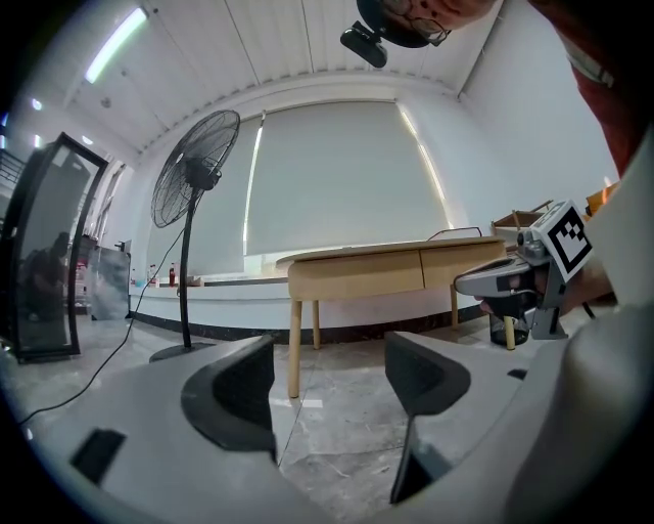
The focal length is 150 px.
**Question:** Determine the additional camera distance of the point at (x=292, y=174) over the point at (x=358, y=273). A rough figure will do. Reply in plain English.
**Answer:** The point at (x=292, y=174) is 3ft farther back.

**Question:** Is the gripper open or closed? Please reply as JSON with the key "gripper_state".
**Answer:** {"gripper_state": "open"}

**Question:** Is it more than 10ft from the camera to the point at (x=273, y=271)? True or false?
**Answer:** False.

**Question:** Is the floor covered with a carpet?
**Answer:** No, the floor is shiny grey tile.

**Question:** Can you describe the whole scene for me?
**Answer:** A wide fisheye view shows a white room with large covered windows, a light wooden table and a tall black standing fan with its cord trailing across a shiny grey tiled floor. On the right, a person wearing glasses and a red top is partly in view, next to a handheld device with a black-and-white square marker on it. A dark-framed glass door stands on the left, and the gripper's dark-tipped jaws are in the foreground.

